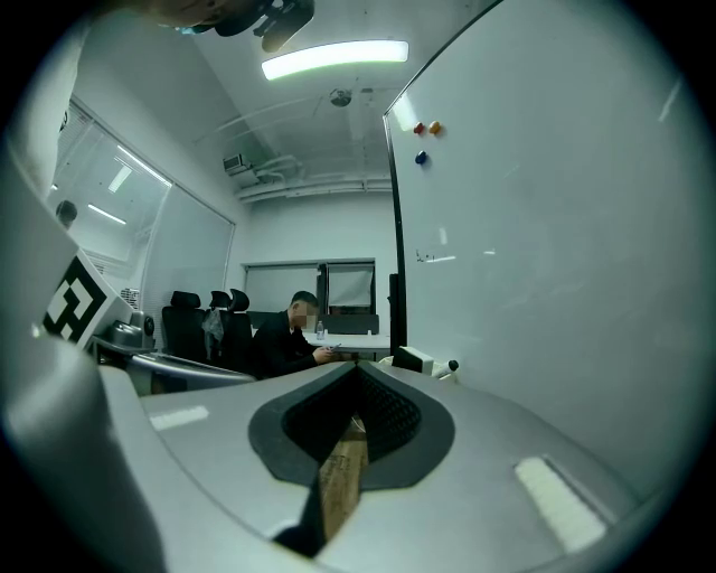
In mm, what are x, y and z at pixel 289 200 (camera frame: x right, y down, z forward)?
(-1149, -1368, 2554)

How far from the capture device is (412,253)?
0.326 meters

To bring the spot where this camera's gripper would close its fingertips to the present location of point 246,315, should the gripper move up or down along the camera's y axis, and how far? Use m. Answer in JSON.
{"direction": "down", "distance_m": 0.226}

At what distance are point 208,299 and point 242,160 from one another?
6.732ft

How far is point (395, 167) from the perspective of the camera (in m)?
0.389

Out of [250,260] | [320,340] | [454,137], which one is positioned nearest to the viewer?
[454,137]

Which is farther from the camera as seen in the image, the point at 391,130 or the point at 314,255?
the point at 314,255

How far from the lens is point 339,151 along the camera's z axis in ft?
7.192

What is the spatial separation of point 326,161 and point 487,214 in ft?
9.415

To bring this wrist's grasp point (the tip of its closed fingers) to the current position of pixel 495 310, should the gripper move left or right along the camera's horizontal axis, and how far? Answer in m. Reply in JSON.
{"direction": "right", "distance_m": 0.177}

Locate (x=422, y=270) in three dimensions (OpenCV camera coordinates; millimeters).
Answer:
(117, -23, 299)

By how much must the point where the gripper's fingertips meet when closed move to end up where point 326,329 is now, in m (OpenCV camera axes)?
(-0.396, 0.534, 1.962)

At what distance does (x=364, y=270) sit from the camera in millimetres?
2498

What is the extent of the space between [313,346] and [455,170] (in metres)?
1.613

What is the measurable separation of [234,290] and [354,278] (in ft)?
5.381

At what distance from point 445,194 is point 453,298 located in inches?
6.90

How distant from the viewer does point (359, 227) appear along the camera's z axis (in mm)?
2405

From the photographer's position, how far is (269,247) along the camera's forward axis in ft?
8.068

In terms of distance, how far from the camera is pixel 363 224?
7.902 feet

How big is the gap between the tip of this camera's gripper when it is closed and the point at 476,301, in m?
0.193

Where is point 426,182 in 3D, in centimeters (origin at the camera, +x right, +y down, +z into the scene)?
(13.4, -19.6, 29.1)

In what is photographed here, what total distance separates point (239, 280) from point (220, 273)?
371 millimetres

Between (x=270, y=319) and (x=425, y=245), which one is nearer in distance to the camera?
(x=425, y=245)

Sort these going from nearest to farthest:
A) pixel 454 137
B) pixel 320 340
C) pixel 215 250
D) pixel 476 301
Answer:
pixel 476 301 → pixel 454 137 → pixel 320 340 → pixel 215 250

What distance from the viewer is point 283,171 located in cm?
217.6

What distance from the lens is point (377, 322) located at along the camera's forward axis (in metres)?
2.064

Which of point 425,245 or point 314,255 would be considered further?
point 314,255
